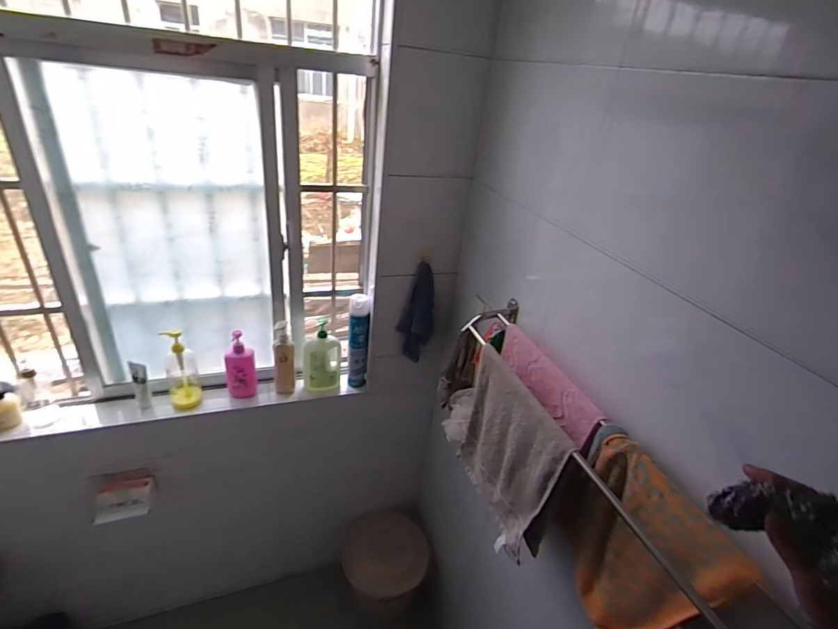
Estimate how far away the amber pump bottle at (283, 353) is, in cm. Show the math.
Edge pixels: (282, 320), (285, 395)
Physical size ≈ 24.9 cm
Apparent size = √((285 - 282)² + (395 - 320)²) = 75 px
Focal length ≈ 440 px
Depth = focal length × physical size / apparent size = 440 × 24.9 / 75 = 146.1 cm
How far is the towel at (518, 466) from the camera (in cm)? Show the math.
Edge pixels: (486, 345), (518, 562)
Physical size ≈ 48.3 cm
Apparent size = √((518 - 486)² + (562 - 345)²) = 219 px
Depth = focal length × physical size / apparent size = 440 × 48.3 / 219 = 97.0 cm
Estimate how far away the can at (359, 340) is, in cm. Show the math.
Edge pixels: (360, 293), (358, 389)
Physical size ≈ 32.6 cm
Apparent size = √((360 - 358)² + (389 - 293)²) = 96 px
Depth = focal length × physical size / apparent size = 440 × 32.6 / 96 = 149.4 cm
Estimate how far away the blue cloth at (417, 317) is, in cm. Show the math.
Edge pixels: (432, 271), (403, 355)
Physical size ≈ 28.7 cm
Apparent size = √((432 - 403)² + (355 - 271)²) = 89 px
Depth = focal length × physical size / apparent size = 440 × 28.7 / 89 = 141.9 cm
